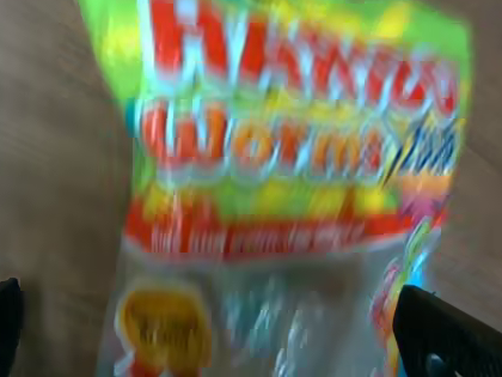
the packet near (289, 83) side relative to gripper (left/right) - right
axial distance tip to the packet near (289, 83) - 20 millimeters
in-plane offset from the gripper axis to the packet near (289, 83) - right 20 millimeters; up 49 millimeters
